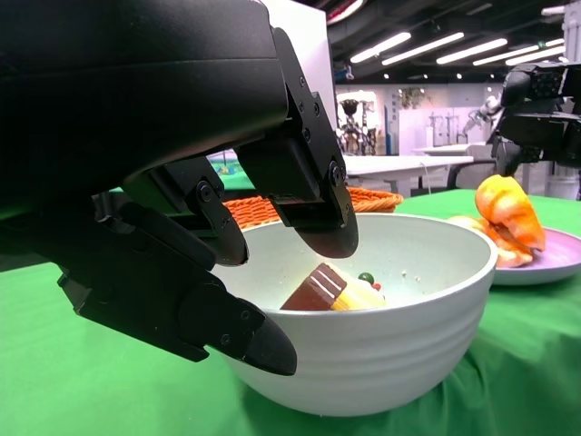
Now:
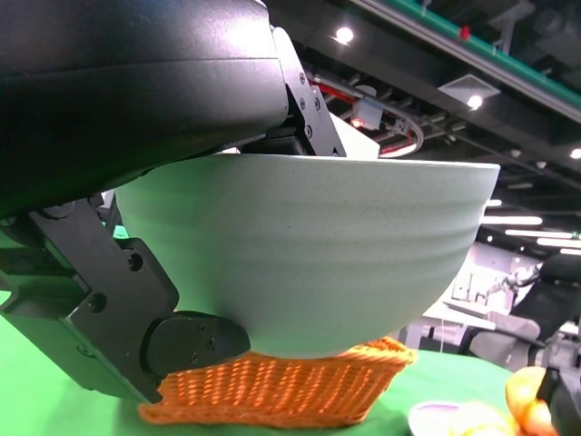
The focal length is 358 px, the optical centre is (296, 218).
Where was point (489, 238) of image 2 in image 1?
[459, 75]
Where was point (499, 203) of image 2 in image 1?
[461, 35]
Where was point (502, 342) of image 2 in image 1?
[483, 171]
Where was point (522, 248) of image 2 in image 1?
[492, 75]
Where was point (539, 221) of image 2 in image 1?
[504, 41]
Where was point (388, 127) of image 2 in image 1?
out of view
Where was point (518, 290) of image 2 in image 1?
[492, 118]
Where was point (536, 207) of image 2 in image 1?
[499, 27]
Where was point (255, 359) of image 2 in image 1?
hidden
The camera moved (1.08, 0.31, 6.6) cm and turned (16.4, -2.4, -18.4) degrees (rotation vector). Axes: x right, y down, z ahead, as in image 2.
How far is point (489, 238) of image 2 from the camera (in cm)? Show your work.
Same point in image 1: (459, 75)
Lens distortion: small
Without the rotation = (459, 75) rotated by (-16.4, 2.4, 18.4) degrees = (489, 239)
Disparity in y = 239 - 238 = 1 px, too small to triangulate
Depth by eye ≈ 620.8 cm
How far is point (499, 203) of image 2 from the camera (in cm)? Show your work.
Same point in image 1: (461, 35)
Lens distortion: small
Without the rotation = (461, 35) rotated by (-16.4, 2.4, 18.4) degrees = (497, 205)
Disparity in x = 497 - 499 = -2 px, too small to triangulate
Depth by eye ≈ 612.8 cm
